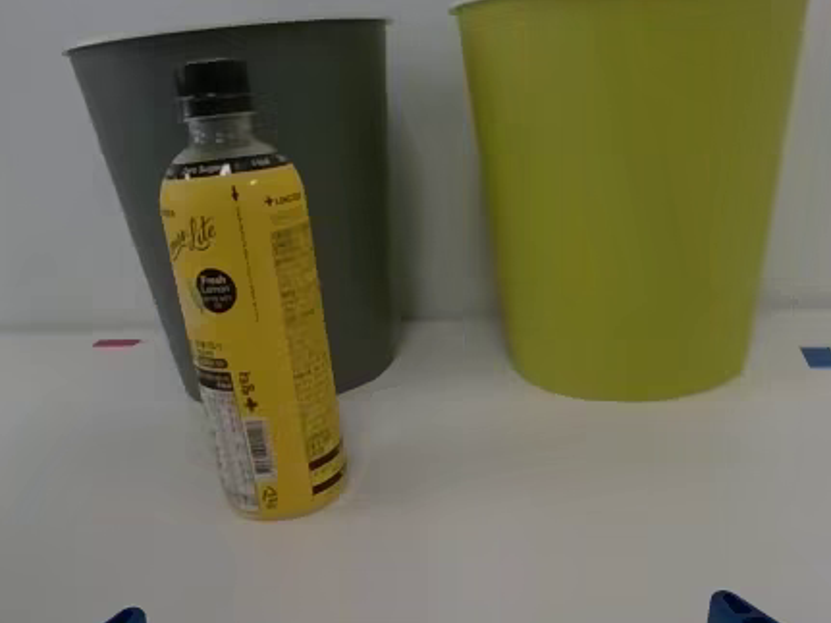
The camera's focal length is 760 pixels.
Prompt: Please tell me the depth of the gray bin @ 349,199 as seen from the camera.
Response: 18.4 inches

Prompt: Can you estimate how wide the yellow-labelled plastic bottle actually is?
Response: 2.4 inches

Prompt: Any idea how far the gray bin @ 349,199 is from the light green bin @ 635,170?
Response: 6.8 inches

